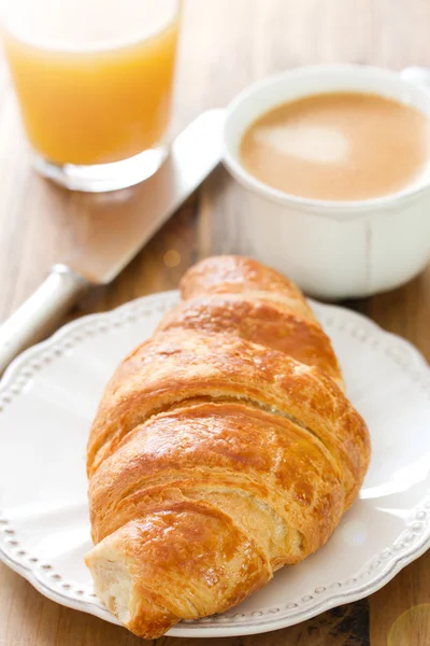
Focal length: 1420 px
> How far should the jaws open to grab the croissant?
~9.5 cm
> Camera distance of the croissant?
~49.1 cm
